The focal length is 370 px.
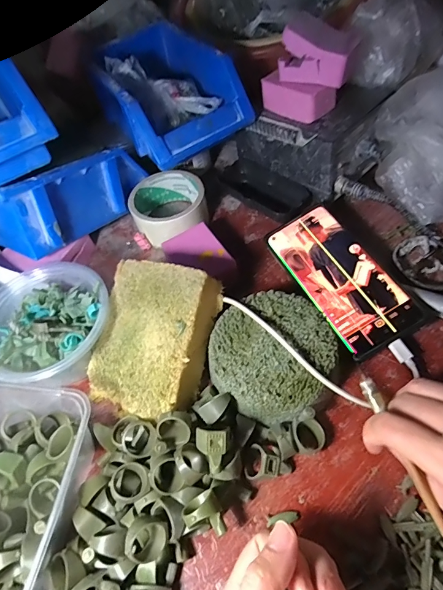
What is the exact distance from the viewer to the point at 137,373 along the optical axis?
0.984 ft

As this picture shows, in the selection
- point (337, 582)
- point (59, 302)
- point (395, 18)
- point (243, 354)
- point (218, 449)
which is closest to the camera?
point (337, 582)

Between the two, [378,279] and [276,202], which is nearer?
[378,279]

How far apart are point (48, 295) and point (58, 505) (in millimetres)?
175

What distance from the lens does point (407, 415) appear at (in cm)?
23.5

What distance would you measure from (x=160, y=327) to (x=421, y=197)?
11.58 inches

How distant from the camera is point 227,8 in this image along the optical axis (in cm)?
46.7

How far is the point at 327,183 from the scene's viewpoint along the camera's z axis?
0.395m

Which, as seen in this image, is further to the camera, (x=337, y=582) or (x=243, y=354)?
(x=243, y=354)

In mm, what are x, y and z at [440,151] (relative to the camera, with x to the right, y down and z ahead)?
(217, -142, 365)

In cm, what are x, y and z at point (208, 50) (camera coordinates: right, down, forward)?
(-1.3, -26.1, 39.5)

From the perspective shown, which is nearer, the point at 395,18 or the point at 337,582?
the point at 337,582

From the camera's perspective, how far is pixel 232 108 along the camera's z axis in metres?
0.394

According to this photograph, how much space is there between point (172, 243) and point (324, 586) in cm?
30.5

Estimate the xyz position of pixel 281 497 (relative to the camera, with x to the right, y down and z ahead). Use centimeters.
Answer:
(4.5, 15.0, 27.3)

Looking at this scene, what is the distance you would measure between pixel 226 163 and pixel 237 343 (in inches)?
11.76

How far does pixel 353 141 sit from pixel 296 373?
0.852 ft

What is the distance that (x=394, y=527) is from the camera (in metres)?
0.251

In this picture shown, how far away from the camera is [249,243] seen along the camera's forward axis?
0.420 m

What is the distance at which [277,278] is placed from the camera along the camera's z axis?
1.269ft

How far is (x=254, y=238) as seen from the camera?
0.423m

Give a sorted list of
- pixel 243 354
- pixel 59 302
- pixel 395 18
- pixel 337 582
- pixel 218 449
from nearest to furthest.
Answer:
pixel 337 582 → pixel 218 449 → pixel 243 354 → pixel 59 302 → pixel 395 18

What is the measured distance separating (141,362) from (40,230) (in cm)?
17.5
